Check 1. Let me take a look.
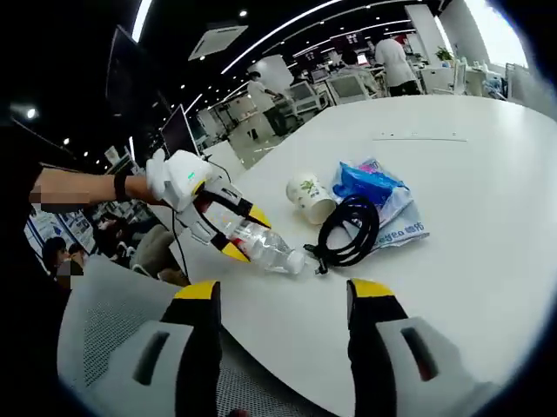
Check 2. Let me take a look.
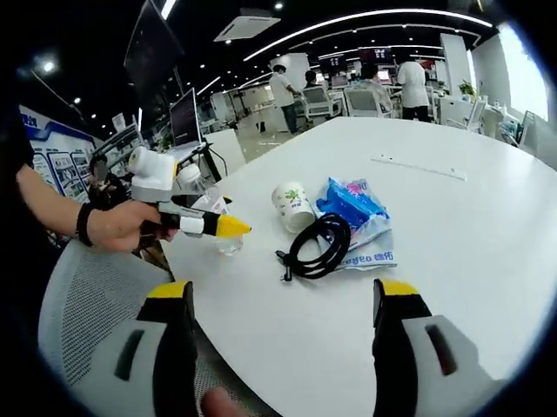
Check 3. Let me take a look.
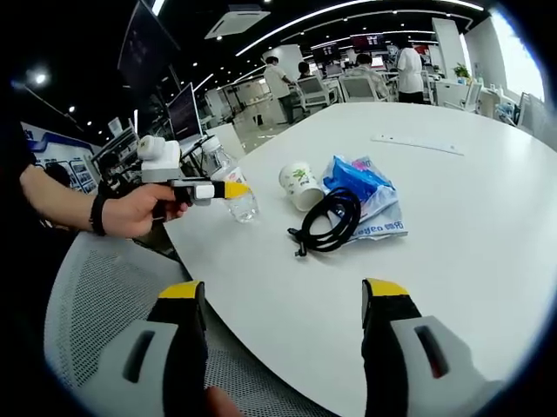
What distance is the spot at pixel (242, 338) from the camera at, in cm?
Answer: 18.2 cm.
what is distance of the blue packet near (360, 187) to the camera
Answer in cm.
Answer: 27.6 cm.
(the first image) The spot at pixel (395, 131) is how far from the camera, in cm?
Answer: 45.1 cm.
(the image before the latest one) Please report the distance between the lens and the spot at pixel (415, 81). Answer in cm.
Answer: 136.1 cm.
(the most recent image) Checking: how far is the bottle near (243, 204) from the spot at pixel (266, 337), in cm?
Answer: 21.8 cm.
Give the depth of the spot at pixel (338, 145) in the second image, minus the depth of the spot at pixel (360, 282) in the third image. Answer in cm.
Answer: 43.3 cm.
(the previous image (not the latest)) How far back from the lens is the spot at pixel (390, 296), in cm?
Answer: 7.9 cm.
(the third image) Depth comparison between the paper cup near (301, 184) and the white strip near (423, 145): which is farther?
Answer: The white strip.
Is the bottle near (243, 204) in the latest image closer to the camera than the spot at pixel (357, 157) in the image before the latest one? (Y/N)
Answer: Y.
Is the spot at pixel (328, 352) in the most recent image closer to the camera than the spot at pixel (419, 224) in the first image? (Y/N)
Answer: Y.
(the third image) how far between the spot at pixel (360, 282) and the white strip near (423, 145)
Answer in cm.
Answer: 42.4 cm.
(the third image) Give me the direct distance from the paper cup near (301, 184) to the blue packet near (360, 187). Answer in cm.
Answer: 9.9 cm.
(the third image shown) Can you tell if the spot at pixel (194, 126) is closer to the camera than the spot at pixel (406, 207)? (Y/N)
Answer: N.
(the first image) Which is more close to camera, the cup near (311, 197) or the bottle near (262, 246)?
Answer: The bottle.
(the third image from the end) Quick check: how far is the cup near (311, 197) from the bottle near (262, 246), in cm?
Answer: 10.9 cm.
